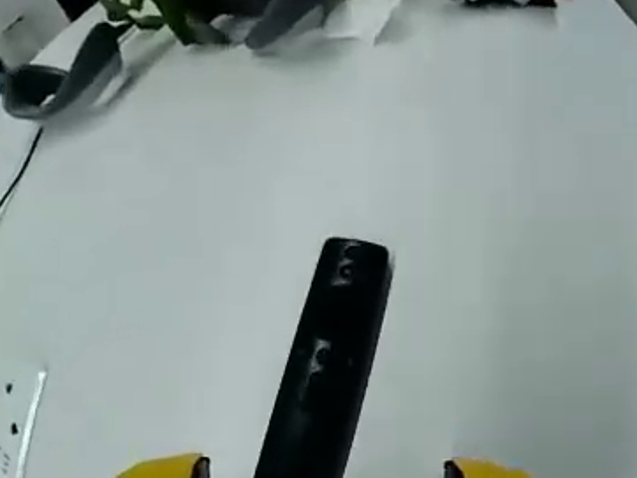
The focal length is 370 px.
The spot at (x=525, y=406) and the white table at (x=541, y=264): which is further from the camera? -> The white table at (x=541, y=264).
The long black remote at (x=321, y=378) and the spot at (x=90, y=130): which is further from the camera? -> The spot at (x=90, y=130).
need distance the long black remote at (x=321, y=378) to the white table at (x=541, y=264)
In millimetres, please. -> 144 millimetres.
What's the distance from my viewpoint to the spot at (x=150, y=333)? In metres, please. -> 0.207 metres.
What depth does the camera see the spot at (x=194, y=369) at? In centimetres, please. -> 19.2 centimetres.
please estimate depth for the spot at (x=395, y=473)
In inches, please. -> 5.9 inches.
